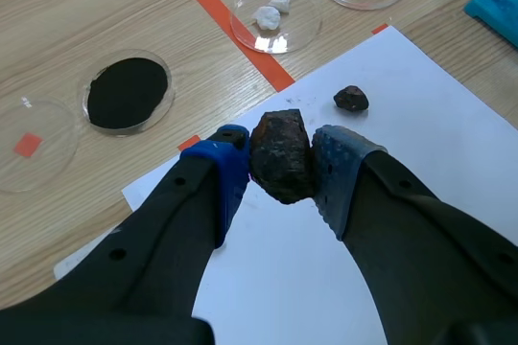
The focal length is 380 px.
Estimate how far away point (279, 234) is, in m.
0.285
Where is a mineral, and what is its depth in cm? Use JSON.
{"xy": [282, 149], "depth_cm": 13.3}
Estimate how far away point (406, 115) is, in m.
0.327
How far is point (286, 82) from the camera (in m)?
0.349
